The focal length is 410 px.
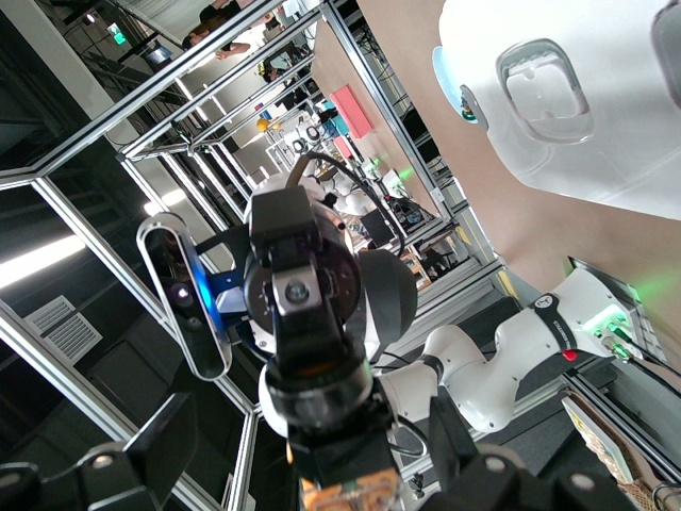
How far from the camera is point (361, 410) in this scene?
0.252 meters

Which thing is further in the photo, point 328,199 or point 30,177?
point 30,177

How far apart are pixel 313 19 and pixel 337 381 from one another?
2034 millimetres

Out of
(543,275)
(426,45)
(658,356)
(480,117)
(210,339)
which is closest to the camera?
(210,339)

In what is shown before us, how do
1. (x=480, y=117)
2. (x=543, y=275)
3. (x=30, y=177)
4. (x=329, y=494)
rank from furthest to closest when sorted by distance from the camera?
(x=30, y=177)
(x=543, y=275)
(x=480, y=117)
(x=329, y=494)

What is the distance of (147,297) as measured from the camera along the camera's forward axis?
4.778 ft

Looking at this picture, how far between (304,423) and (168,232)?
0.481ft

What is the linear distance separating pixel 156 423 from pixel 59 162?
4.877ft

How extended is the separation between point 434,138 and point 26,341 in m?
1.275

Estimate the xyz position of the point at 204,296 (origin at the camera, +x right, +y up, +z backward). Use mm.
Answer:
(-94, -27, -280)

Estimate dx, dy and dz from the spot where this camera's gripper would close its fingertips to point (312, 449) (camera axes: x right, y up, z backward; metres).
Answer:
(-0.008, -0.056, -0.082)

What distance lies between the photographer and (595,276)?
2.844ft

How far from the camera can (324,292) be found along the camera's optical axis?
24.5 cm

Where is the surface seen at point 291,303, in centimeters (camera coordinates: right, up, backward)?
(-3.0, -2.7, -23.5)

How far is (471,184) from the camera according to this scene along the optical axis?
1317mm

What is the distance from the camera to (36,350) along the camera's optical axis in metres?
0.932

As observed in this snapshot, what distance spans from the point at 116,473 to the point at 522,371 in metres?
0.858

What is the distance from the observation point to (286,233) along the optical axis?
238 mm

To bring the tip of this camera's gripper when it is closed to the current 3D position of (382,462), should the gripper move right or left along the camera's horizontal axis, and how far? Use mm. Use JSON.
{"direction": "right", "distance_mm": 35}

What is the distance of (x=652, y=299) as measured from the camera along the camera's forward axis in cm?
70.9

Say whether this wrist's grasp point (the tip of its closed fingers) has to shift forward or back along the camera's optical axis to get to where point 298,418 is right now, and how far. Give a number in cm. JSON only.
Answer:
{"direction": "forward", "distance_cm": 7.6}

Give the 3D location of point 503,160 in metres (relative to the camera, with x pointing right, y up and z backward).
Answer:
(0.204, 0.123, -0.522)

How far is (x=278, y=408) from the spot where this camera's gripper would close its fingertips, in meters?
0.092

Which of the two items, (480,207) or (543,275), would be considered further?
(480,207)

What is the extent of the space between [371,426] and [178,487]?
108.7 centimetres

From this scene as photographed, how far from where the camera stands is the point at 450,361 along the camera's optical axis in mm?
831

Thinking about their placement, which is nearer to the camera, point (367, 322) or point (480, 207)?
point (367, 322)
